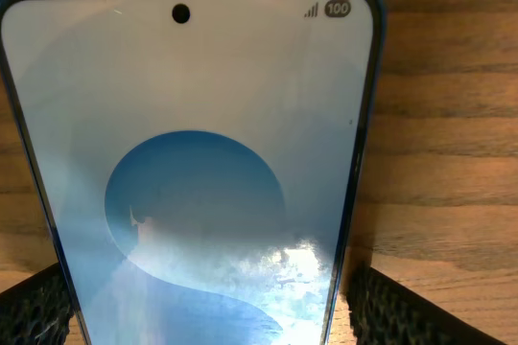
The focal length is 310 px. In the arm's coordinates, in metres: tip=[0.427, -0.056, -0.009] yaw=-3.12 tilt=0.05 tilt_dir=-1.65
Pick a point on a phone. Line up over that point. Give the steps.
Phone: pixel (191, 101)
Going straight down, the gripper lands at: (213, 282)
Offset right in the image ≈ -0.005 m
Offset up in the image ≈ 0.057 m
Image right, in the arm's axes = (cos(yaw), sin(yaw)) = (cos(-3.12), sin(-3.12)) = (-1.000, -0.022)
Image up, in the arm's axes = (-sin(yaw), cos(yaw)) = (0.022, -1.000)
Move = offset right · image right + offset up · image up = -0.005 · (-1.000, -0.022) + 0.057 · (0.022, -1.000) = (0.006, -0.057) m
Goal = tip + move = (0.427, -0.056) + (0.006, -0.057) = (0.433, -0.113) m
Length of the move = √(0.006² + (-0.057)²) = 0.057 m
Lined up before moving (within 0.02 m)? 0.057 ≥ 0.02, so no
